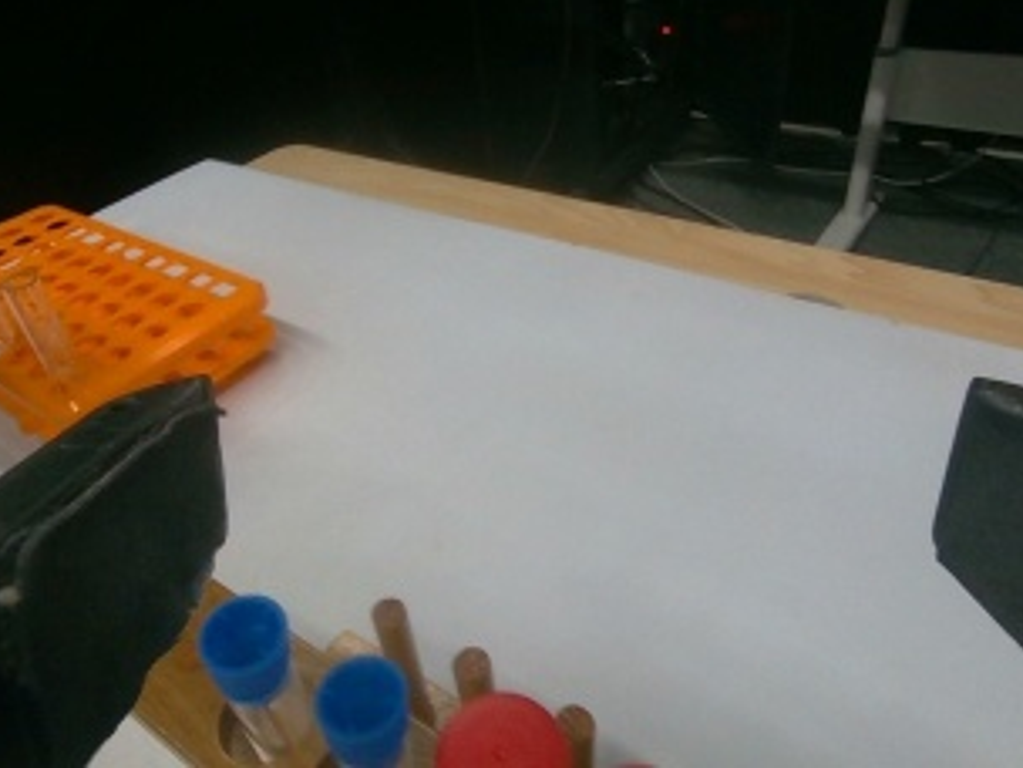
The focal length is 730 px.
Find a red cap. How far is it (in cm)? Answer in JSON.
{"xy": [503, 732], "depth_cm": 11.1}
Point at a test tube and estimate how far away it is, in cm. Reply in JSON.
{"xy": [243, 641], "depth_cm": 13.7}
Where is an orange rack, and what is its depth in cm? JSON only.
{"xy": [166, 321], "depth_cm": 37.8}
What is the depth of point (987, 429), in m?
0.076
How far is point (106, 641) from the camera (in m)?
0.064
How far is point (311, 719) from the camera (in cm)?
16.0
